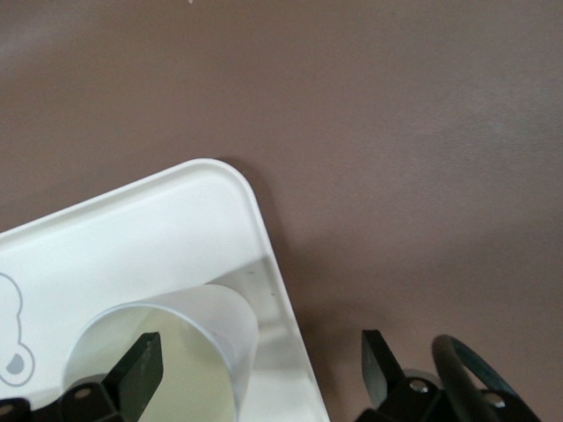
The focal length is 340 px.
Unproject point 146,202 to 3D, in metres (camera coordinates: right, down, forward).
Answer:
(-0.091, -0.006, 0.225)

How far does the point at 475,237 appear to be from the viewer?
19.6cm

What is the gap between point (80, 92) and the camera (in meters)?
0.234

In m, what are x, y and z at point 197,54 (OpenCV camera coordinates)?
(-0.056, -0.104, 0.221)

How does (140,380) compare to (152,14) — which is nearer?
(140,380)

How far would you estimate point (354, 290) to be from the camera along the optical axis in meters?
0.207

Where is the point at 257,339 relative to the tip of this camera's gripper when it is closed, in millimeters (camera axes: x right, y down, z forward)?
(-5, 18, 44)

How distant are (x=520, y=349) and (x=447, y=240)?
0.073 metres

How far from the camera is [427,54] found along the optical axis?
0.199 meters

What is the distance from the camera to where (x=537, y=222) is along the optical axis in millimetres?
190

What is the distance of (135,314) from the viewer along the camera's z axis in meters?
0.183

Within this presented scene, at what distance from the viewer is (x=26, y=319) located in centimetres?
24.0

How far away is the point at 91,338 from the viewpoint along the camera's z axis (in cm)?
15.6

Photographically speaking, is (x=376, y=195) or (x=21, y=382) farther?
(x=21, y=382)

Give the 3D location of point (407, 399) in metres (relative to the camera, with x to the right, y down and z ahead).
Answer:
(0.036, 0.054, 0.098)

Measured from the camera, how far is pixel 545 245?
190 mm

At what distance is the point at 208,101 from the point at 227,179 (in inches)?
2.09

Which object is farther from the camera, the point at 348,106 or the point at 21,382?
the point at 21,382

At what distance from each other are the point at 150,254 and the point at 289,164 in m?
0.109

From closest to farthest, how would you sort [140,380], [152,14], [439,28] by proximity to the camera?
[140,380]
[439,28]
[152,14]

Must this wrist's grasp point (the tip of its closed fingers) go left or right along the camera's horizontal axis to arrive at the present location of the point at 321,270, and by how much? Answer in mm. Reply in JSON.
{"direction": "right", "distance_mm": 34}

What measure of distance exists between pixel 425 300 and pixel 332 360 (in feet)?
0.219

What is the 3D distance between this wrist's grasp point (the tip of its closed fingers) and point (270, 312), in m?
0.049

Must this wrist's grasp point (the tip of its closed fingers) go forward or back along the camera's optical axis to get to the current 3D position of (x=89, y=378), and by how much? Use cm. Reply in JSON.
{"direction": "back", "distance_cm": 5.1}

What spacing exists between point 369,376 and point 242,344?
0.207 ft

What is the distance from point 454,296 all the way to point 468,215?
4.8cm

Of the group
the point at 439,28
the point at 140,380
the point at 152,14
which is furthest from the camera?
the point at 152,14
